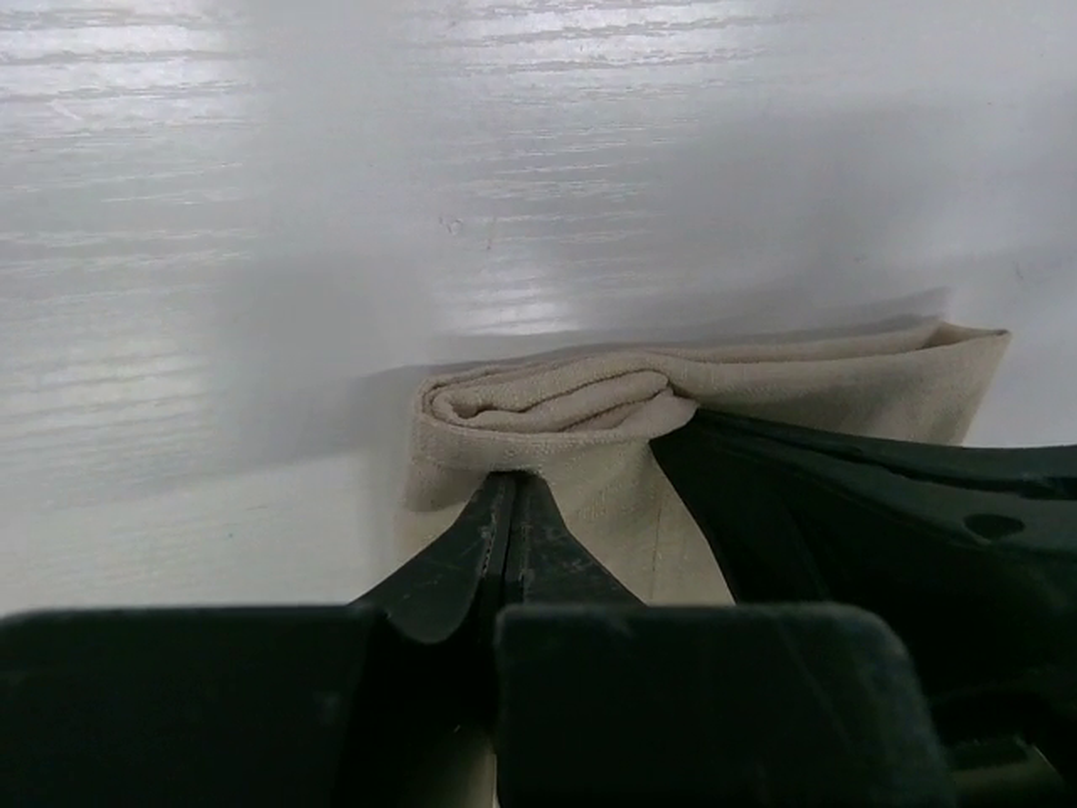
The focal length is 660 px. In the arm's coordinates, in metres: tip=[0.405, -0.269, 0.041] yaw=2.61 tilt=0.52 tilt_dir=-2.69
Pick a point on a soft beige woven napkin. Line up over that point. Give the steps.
Soft beige woven napkin: pixel (578, 419)
Going straight down, the gripper lands at: (494, 440)
Offset right in the picture: about 0.019 m
Offset up in the picture: about 0.008 m
Picture right, in the arm's axes = (cos(yaw), sin(yaw)) = (cos(2.61), sin(2.61)) = (-0.862, 0.507)
Picture up, in the arm's axes = (-sin(yaw), cos(yaw)) = (-0.507, -0.862)
Move = offset right * picture right + offset up * picture up = 0.019 * (-0.862, 0.507) + 0.008 * (-0.507, -0.862) = (-0.020, 0.003) m
Target = tip + move = (0.405, -0.269) + (-0.020, 0.003) = (0.385, -0.266) m
Length of the move = sqrt((-0.020)^2 + 0.003^2) = 0.02022 m
Lined up already (within 0.02 m)? 0.02022 >= 0.02, so no
